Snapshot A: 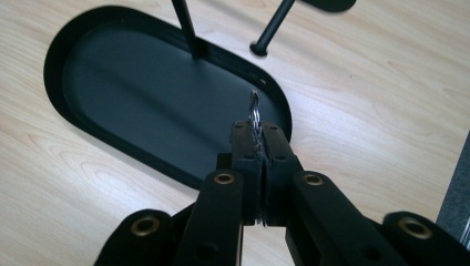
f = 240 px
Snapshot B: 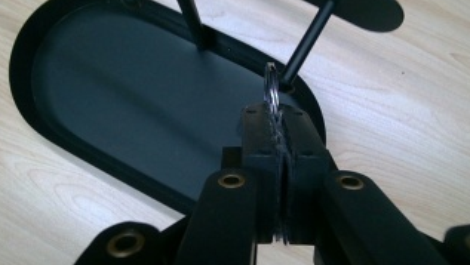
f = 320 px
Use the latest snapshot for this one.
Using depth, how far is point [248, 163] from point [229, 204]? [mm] 16 millimetres
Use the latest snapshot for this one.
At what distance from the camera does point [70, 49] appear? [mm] 320 millimetres
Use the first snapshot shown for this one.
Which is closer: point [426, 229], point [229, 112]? point [426, 229]
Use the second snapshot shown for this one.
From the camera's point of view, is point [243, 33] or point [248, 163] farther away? point [243, 33]
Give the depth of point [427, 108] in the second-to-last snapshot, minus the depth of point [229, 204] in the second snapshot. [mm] 227 millimetres
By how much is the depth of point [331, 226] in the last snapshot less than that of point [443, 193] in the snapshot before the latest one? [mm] 212 millimetres
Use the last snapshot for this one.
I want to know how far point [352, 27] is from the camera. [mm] 309 millimetres
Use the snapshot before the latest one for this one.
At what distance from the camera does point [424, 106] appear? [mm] 295 millimetres
